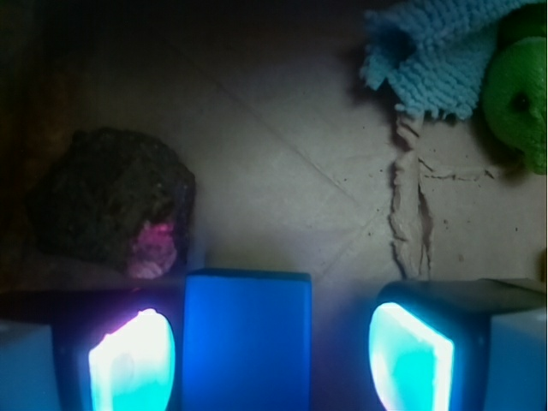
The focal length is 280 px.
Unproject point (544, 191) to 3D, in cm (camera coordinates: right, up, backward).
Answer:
(11.8, 0.7, -10.5)

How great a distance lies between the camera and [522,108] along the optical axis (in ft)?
0.278

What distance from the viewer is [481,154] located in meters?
0.107

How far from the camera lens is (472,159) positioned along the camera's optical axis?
4.23 inches

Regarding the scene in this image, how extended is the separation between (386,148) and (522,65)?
0.052 metres

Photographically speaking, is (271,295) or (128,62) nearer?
(271,295)

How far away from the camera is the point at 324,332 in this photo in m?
0.100

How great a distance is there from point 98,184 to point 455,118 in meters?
0.135

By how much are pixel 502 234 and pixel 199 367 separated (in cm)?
12.1

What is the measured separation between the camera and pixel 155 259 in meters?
0.087

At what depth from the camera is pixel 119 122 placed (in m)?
0.111

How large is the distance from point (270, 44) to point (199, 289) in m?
0.098

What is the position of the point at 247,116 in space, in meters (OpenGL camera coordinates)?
(-0.005, 0.036, -0.110)

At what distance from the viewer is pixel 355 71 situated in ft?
0.358

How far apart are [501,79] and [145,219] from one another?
0.129m

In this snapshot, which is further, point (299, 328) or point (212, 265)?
point (212, 265)

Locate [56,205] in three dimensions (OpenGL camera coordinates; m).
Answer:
(-0.066, 0.001, -0.087)

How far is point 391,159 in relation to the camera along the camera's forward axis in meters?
0.105

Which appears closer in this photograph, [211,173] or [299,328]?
[299,328]

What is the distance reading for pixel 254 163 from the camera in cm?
10.8

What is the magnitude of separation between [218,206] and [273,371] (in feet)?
0.191
